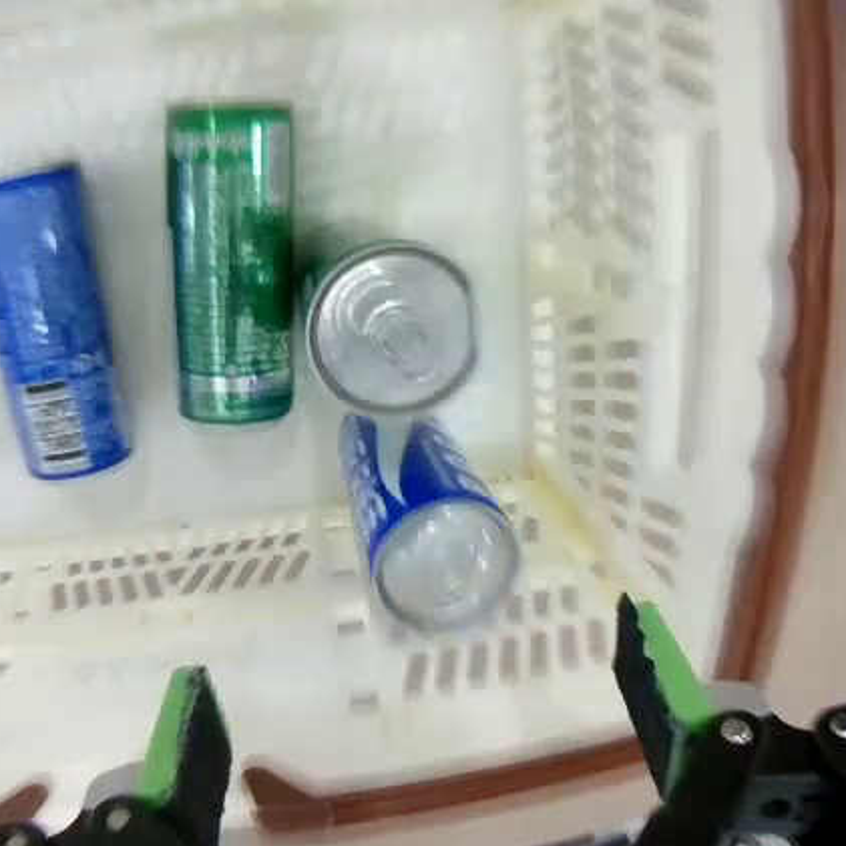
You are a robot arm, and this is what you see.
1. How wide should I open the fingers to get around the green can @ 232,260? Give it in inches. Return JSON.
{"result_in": 1.9}
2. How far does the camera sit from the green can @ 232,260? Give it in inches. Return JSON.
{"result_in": 10.6}
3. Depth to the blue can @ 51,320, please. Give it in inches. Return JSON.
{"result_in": 10.5}
